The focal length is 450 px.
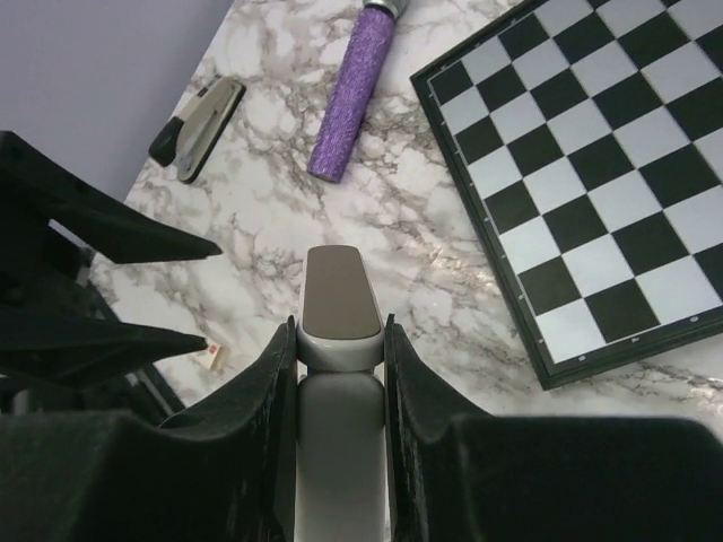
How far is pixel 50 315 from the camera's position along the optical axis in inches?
8.27

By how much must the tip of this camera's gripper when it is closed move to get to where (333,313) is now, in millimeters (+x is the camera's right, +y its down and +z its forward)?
(-4, -6, 1)

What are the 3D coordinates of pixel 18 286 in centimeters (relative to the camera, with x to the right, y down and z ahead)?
(-17.8, 0.7, 22.5)

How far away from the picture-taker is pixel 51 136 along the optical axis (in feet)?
2.025

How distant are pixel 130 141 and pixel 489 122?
0.574 m

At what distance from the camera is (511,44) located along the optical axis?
38.9 cm

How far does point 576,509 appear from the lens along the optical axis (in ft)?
0.097

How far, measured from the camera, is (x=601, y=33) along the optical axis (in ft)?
1.148

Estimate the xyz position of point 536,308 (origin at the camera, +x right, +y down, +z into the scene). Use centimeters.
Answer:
(12.7, 2.6, 32.8)

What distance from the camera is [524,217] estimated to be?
0.348 m

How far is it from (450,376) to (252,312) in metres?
0.241

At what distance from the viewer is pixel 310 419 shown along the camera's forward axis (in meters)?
0.125

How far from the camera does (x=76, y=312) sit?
0.259m

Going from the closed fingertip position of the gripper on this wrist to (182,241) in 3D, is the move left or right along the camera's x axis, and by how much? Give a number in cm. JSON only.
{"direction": "left", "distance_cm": 10.3}

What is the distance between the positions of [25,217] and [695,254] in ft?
1.306

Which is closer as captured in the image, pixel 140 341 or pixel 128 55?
pixel 140 341

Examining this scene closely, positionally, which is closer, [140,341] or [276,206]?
[140,341]

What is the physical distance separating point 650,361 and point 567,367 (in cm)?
5.5

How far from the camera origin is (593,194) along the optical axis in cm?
32.5

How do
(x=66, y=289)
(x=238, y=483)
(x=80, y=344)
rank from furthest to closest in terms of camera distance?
(x=66, y=289)
(x=80, y=344)
(x=238, y=483)

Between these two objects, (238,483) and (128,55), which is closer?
(238,483)

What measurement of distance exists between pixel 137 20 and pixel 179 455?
2.479 ft

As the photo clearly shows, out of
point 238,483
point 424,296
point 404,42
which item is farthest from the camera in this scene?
point 404,42

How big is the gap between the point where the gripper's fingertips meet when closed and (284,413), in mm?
59

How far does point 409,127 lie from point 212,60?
38.7 centimetres

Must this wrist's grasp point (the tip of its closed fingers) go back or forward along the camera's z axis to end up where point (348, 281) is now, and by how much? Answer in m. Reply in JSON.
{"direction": "forward", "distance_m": 0.030}

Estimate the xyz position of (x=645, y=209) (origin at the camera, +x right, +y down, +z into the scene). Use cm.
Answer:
(19.5, -4.4, 30.5)
